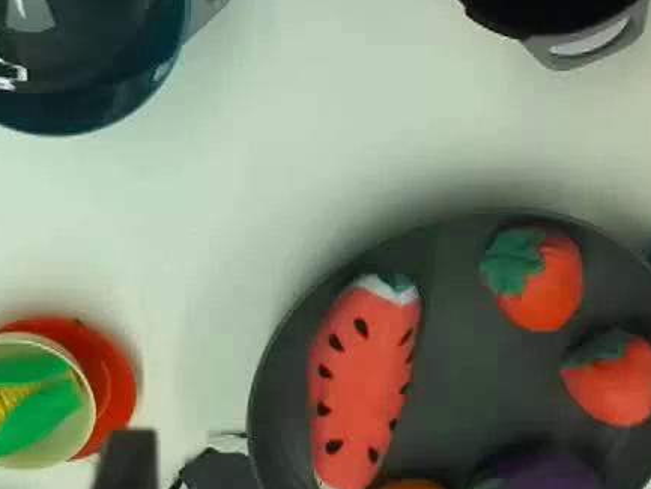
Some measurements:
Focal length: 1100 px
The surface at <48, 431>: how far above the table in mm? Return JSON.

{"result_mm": 51}

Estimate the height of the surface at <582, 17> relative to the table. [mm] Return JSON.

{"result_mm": 82}

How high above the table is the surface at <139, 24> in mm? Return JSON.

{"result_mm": 91}

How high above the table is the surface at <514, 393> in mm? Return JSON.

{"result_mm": 17}

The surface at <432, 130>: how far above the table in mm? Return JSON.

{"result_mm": 0}

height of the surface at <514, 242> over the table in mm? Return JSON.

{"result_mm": 35}

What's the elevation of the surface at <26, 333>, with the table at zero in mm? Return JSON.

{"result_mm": 21}

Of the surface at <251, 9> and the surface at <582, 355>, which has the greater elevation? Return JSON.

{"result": "surface at <582, 355>"}

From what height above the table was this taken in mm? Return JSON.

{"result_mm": 533}

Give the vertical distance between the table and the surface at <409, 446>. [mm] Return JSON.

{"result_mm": 20}

